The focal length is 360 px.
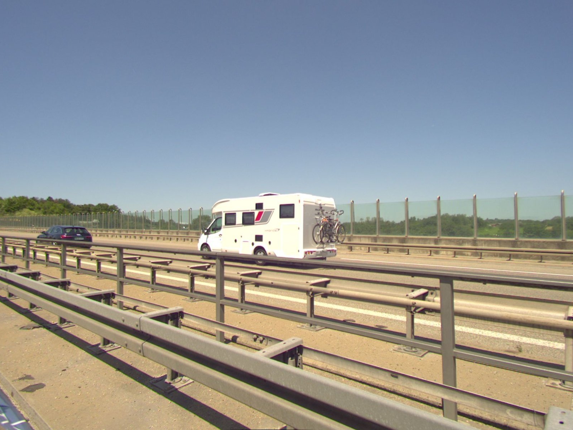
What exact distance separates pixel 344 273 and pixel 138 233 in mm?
39273

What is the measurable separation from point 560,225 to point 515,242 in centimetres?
210

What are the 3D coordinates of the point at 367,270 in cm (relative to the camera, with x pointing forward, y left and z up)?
(1361, -303, -204)

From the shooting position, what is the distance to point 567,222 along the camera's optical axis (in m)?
18.5

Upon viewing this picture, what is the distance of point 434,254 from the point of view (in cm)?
2214

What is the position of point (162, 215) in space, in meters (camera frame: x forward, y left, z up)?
(42.80, 15.04, -0.07)

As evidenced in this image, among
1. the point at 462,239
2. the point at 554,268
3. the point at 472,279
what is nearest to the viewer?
the point at 472,279

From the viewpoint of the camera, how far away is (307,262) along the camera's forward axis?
42.3 feet

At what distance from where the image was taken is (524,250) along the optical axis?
18.5 m

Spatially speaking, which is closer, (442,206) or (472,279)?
(472,279)

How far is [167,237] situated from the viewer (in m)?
39.3

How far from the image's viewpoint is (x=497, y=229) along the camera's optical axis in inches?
808

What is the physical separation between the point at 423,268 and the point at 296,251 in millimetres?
5467

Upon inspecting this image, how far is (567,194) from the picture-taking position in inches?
730

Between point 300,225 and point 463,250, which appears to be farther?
point 463,250

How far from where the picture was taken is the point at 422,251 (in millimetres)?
22799

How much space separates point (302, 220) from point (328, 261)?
5.80 feet

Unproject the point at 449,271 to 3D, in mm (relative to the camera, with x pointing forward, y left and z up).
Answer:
(13933, -6208, -2091)

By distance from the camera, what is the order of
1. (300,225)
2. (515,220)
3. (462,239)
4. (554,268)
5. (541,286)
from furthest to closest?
(462,239), (515,220), (554,268), (300,225), (541,286)

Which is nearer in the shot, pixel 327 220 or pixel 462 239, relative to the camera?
pixel 327 220

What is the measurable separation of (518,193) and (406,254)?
6.83 m

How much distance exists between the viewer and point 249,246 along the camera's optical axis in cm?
1495

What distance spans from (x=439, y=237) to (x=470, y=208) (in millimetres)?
2371
